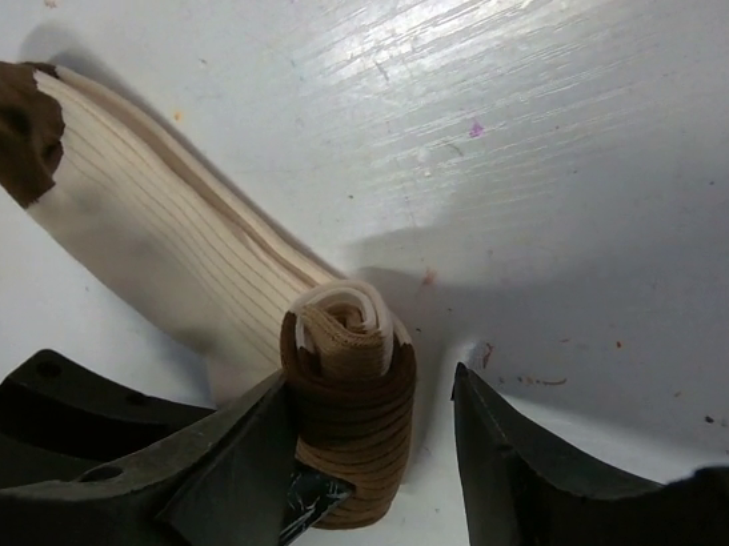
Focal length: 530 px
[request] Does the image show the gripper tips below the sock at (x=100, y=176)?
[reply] yep
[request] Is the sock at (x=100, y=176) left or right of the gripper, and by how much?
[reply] 9.5 centimetres to the left
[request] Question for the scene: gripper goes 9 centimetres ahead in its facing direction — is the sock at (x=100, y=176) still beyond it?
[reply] nope
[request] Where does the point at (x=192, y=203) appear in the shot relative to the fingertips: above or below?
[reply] above
